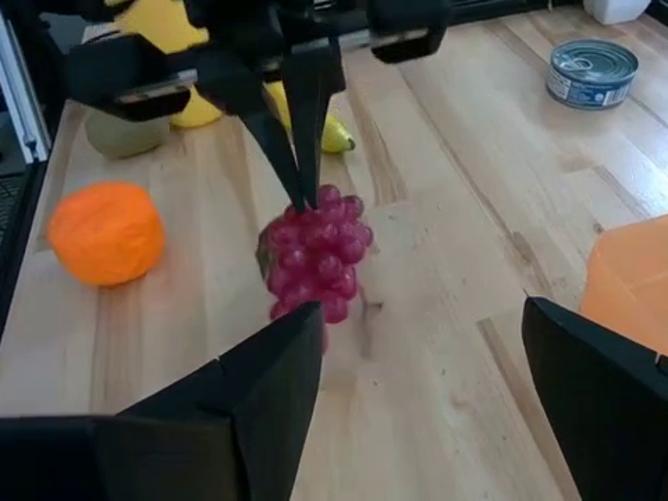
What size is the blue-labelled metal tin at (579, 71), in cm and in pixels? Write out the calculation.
Real span: about 7.6 cm
Opposite edges: (552, 67), (630, 81)
Apparent span = sqrt((630 - 552)^2 + (81 - 67)^2) = 79 px
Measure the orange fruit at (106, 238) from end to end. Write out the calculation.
Real span: about 7.2 cm
Opposite edges: (89, 187), (121, 282)
Apparent span = sqrt((121 - 89)^2 + (282 - 187)^2) = 100 px
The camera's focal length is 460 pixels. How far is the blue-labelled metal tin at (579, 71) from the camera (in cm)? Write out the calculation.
Distance from the camera = focal length * real span / apparent span = 460 * 7.6 / 79 = 44.3 cm
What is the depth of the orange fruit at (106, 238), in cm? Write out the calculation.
Distance from the camera = focal length * real span / apparent span = 460 * 7.2 / 100 = 33.1 cm
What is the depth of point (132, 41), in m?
0.212
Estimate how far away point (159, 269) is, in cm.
34.9
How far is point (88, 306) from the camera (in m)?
0.328
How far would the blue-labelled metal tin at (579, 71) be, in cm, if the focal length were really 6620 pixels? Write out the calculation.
Distance from the camera = focal length * real span / apparent span = 6620 * 7.6 / 79 = 636.9 cm
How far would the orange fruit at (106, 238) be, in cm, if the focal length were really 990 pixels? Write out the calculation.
Distance from the camera = focal length * real span / apparent span = 990 * 7.2 / 100 = 71.3 cm
